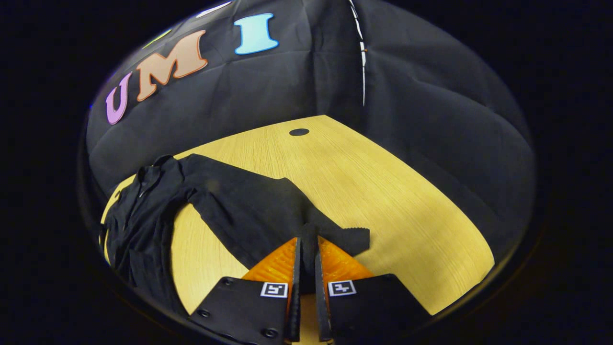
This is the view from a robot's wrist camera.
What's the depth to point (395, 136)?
~62.0 cm.
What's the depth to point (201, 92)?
~36.9 cm.
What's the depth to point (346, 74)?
~46.4 cm.
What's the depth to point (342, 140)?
~31.3 cm.
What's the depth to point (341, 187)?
~20.8 cm.
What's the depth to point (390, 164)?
~23.3 cm.
